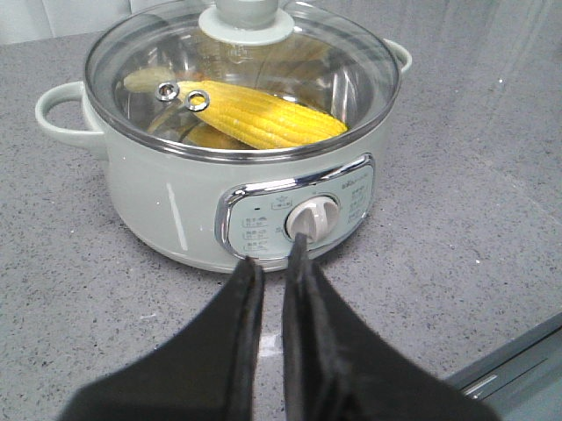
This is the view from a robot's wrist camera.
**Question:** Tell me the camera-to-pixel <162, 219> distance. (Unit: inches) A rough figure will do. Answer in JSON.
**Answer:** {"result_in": 12}

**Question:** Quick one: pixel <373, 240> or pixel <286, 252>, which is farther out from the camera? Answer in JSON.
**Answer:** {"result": "pixel <373, 240>"}

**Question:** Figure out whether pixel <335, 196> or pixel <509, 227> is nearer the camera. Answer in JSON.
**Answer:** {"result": "pixel <335, 196>"}

